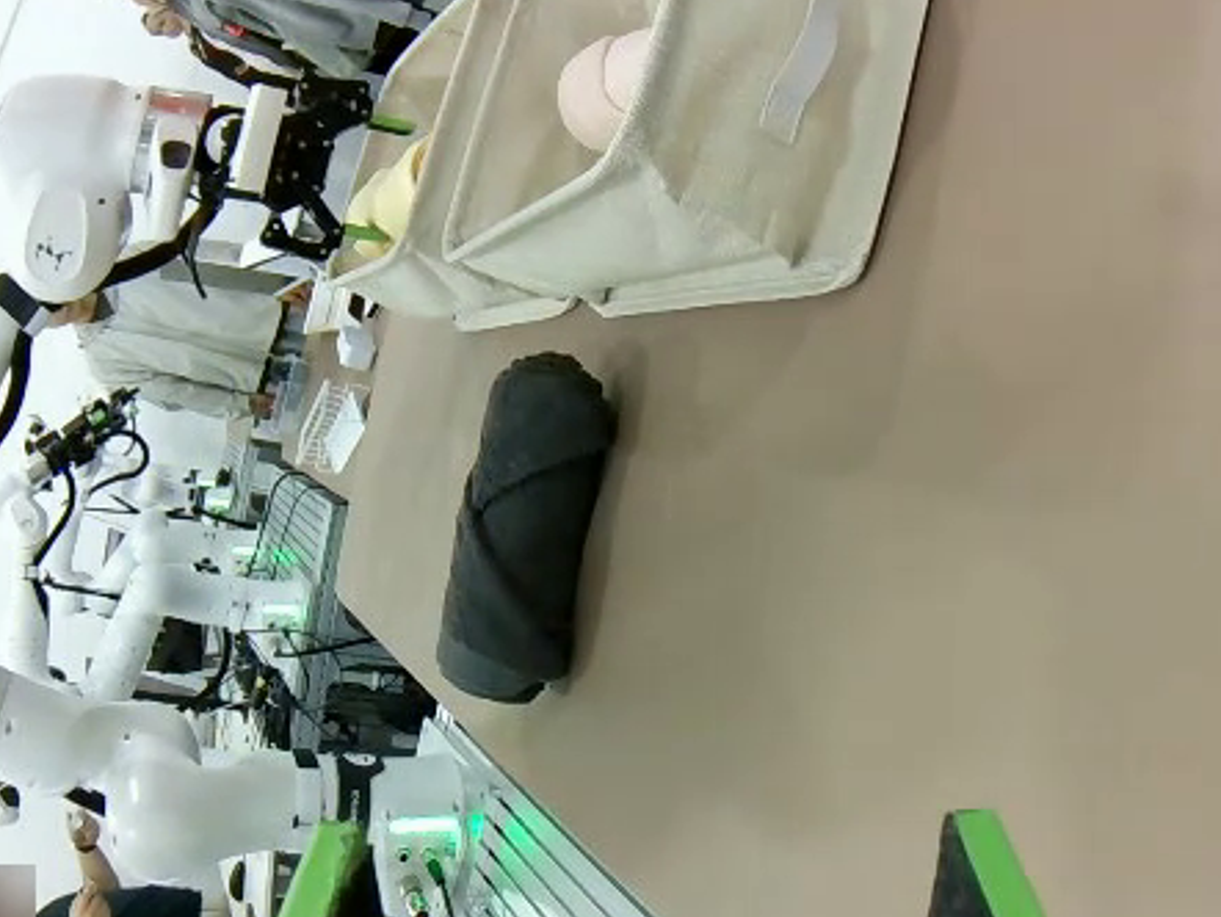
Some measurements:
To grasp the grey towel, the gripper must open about 3 inches.
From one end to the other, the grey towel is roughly 8 inches.
